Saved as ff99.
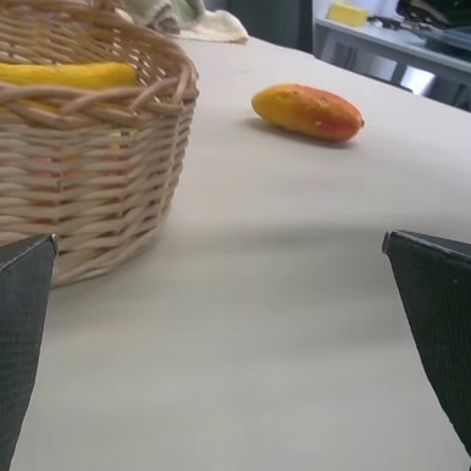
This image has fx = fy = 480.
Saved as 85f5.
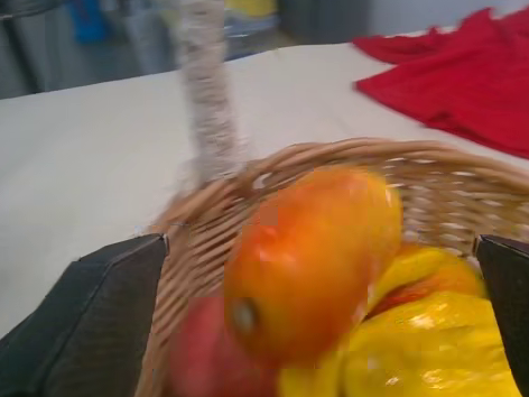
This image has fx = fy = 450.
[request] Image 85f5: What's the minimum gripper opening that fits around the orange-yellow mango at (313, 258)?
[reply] 4.1 cm
